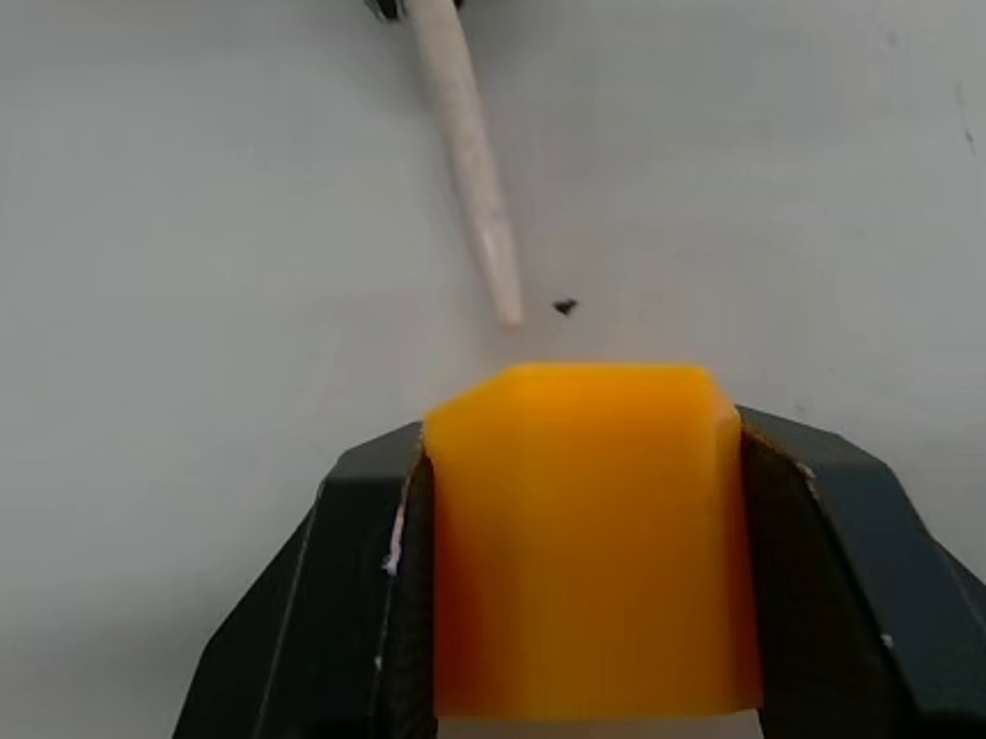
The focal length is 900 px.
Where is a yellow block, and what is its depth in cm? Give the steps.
Position in the image: (588, 483)
Edge pixels: (584, 366), (598, 716)
Apparent size = √((598 − 584)² + (716 − 366)²) = 350 px
Physical size ≈ 3.1 cm
Depth = focal length × physical size ÷ apparent size = 900 × 3.1 ÷ 350 = 8.0 cm
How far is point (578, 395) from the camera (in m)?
0.08
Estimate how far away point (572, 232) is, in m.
0.11
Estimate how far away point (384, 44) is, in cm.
11.3
